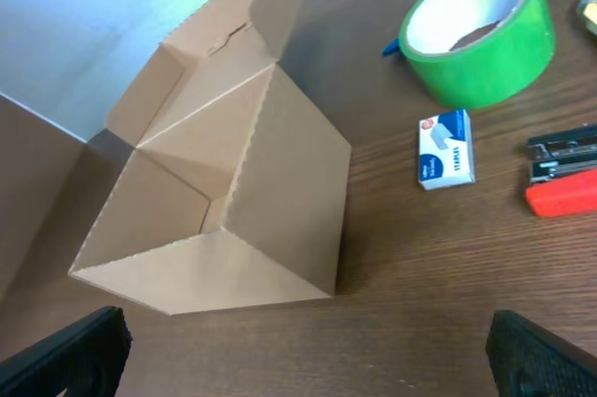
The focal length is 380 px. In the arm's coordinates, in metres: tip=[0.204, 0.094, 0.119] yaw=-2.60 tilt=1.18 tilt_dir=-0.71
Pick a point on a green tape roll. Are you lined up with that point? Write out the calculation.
Green tape roll: pixel (473, 76)
Spot straight below the gripper: (480, 392)
Error right in the image ~ 0.051 m
Error up in the image ~ 0.171 m
Image right, in the arm's axes = (cos(yaw), sin(yaw)) = (cos(-2.60), sin(-2.60)) = (-0.857, -0.516)
Image up, in the arm's axes = (-sin(yaw), cos(yaw)) = (0.516, -0.857)
Move = error right * image right + error up * image up = 0.051 * (-0.857, -0.516) + 0.171 * (0.516, -0.857) = (0.045, -0.173) m
Target = tip + move = (0.204, 0.094) + (0.045, -0.173) = (0.249, -0.079) m
Distance to move = sqrt(0.045**2 + (-0.173)**2) = 0.179 m
Lined up (within 0.02 m)? 0.179 >= 0.02, so no
